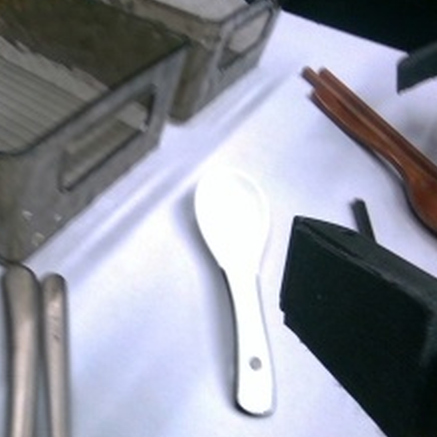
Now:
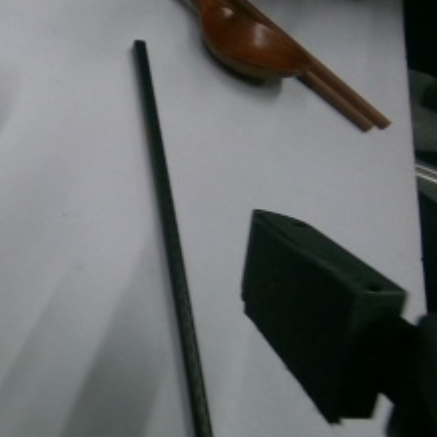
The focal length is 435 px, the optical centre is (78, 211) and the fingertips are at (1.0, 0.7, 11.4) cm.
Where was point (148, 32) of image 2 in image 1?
[362, 190]
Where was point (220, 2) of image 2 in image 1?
[425, 176]
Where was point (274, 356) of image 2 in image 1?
out of view
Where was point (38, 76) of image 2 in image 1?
[285, 215]
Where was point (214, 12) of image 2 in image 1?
[420, 183]
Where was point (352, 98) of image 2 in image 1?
out of view
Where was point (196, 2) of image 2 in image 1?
[402, 172]
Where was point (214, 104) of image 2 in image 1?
[423, 261]
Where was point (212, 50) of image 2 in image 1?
[419, 215]
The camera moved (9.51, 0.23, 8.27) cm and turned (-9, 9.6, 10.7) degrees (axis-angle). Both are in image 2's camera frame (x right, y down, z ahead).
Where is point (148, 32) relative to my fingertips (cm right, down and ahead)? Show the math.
In image 1: (362, 190)
Lens distortion: small
With the camera's turn undone = (362, 190) rotated by (9, -9.6, -10.7) degrees = (260, 82)
Parallax in x = 260 − 148 = 112 px
Pixels from centre = 260 − 78 = 182 px
Depth = (focal length × move right − pixels from centre × move ahead) / parallax = (435 × 9.51 − 182 × 8.27) / 112 = (4136.85 − 1505.14) / 112 = 2631.71 / 112 = 23.5 cm
Right of the camera = (x − centre x) × depth / focal length = (148 − 78) × 23.5 / 435 = 3.8 cm
Down from the camera = (y − centre y) × depth / focal length = (32 − 211) × 23.5 / 435 = -9.7 cm
Offset = (right, down, depth) − fingertips = (3.8, -9.7, 23.5) − (1.0, 0.7, 11.4) = (2.8, -10.4, 12.1) cm
Between the fingers? no
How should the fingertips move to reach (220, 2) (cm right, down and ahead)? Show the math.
In image 1: (425, 176)
Lens distortion: small
With the camera's turn undone = (425, 176) rotated by (9, -9.6, -10.7) degrees = (311, 60)
Parallax in x = 311 − 220 = 91 px
Pixels from centre = 311 − 78 = 233 px
Depth = (focal length × move right − pixels from centre × move ahead) / parallax = (435 × 9.51 − 233 × 8.27) / 91 = (4136.85 − 1926.91) / 91 = 2209.94 / 91 = 24.3 cm
Right of the camera = (x − centre x) × depth / focal length = (220 − 78) × 24.3 / 435 = 7.9 cm
Down from the camera = (y − centre y) × depth / focal length = (2 − 211) × 24.3 / 435 = -11.7 cm
Offset = (right, down, depth) − fingertips = (7.9, -11.7, 24.3) − (1.0, 0.7, 11.4) = (6.9, -12.4, 12.9) cm
Between the fingers? no
